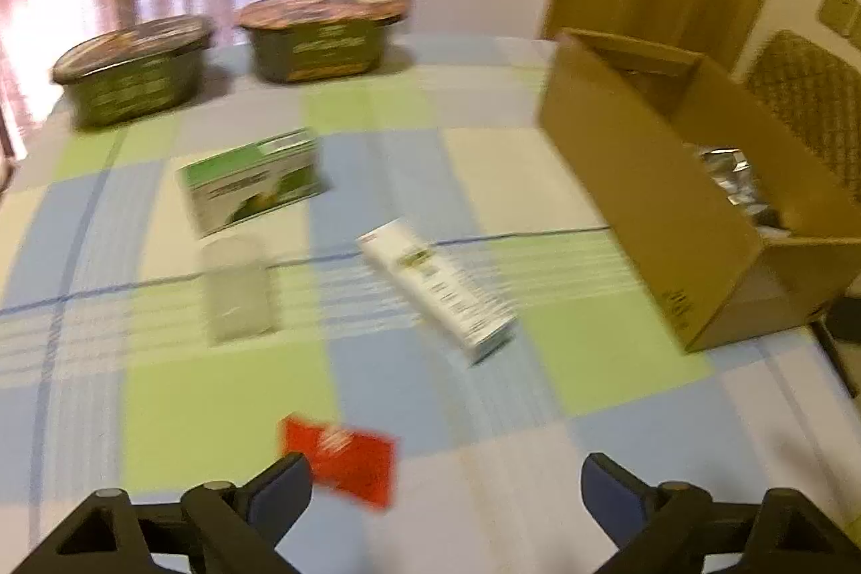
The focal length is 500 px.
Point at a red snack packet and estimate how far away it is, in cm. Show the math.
Pixel: (356, 463)
Edge pixels: (280, 448), (393, 474)
Apparent span = sqrt((393 - 280)^2 + (474 - 448)^2) = 116 px
Physical span ≈ 6.9 cm
Depth = focal length * physical span / apparent span = 500 * 6.9 / 116 = 29.7 cm
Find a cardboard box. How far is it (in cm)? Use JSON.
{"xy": [624, 104], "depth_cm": 38.3}
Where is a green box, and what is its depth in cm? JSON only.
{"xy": [244, 182], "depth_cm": 36.2}
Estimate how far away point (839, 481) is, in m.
0.322
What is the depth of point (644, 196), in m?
0.391
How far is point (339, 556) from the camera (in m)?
0.255
